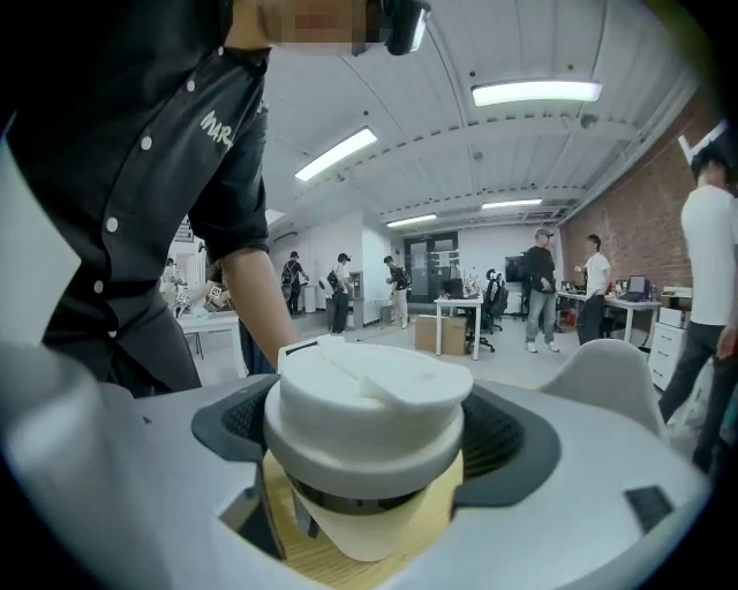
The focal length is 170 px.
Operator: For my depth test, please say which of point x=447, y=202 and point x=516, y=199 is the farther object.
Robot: point x=447, y=202
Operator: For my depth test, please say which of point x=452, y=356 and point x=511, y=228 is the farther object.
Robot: point x=511, y=228
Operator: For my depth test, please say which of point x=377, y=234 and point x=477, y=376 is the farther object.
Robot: point x=377, y=234
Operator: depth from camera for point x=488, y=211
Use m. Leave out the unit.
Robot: 3.61
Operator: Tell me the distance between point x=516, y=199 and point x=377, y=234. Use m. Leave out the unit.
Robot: 3.44
